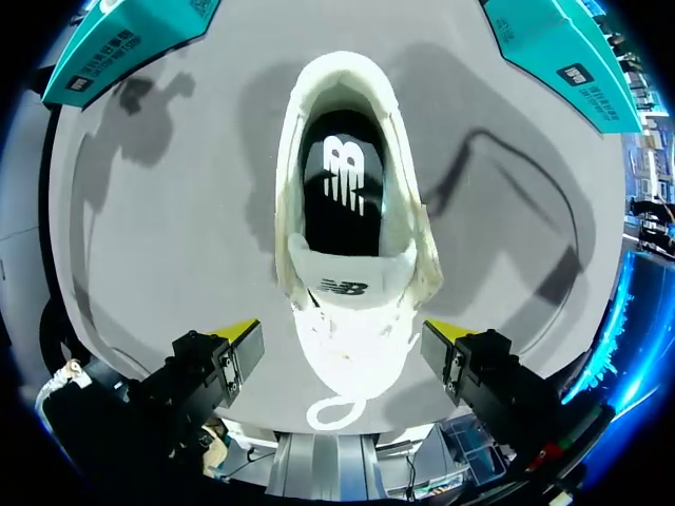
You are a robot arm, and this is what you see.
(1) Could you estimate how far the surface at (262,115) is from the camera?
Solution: roughly 0.184 m
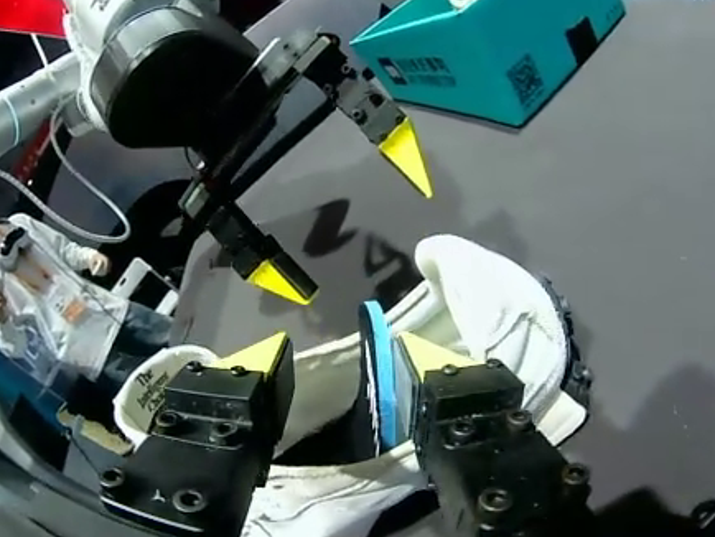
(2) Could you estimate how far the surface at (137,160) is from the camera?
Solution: roughly 2.127 m
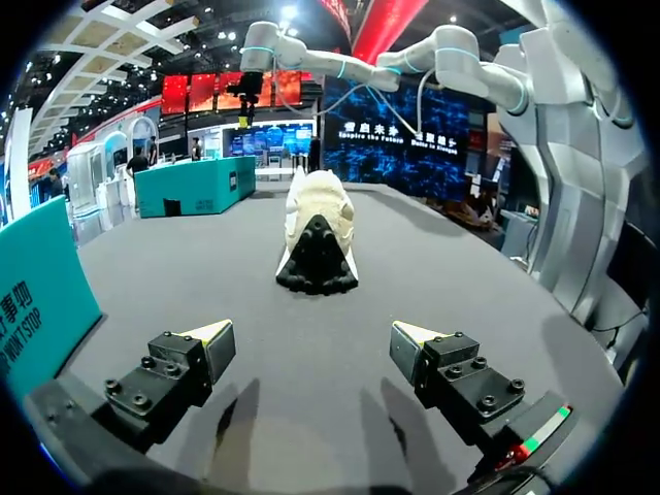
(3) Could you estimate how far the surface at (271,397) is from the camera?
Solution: roughly 0.116 m
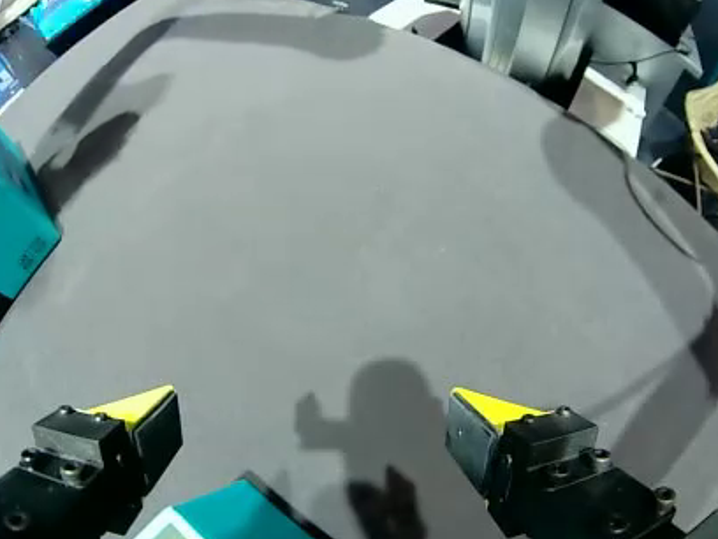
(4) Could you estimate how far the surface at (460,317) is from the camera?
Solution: roughly 0.350 m
